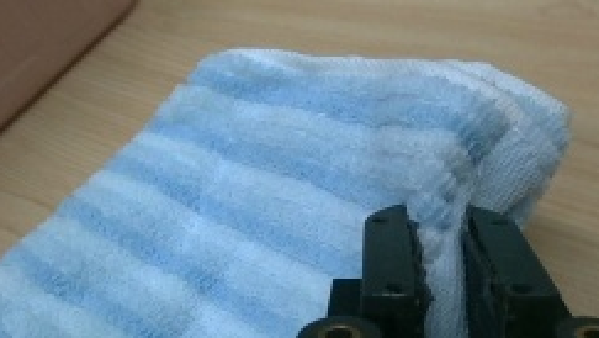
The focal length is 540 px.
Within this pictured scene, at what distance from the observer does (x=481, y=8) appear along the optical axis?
21.5cm

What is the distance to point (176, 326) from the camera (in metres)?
0.119

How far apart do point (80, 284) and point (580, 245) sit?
0.127 metres

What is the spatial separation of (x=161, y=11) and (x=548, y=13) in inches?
7.28

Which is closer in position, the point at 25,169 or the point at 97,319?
the point at 97,319

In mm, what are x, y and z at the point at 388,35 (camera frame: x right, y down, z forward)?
(37, -54, 222)

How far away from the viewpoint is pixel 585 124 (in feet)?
0.533

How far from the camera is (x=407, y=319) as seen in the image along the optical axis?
0.234ft

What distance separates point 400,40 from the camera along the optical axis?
217mm

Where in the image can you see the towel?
(223,218)

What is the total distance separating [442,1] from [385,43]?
0.107 feet

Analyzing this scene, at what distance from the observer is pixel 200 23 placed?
0.269 meters

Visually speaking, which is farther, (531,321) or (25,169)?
(25,169)

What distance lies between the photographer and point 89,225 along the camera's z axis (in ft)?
0.489

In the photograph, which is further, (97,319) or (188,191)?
(188,191)

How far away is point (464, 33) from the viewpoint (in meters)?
0.208

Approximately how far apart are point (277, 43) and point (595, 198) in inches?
5.82

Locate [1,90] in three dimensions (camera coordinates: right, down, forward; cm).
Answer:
(-12.2, -3.2, 24.9)
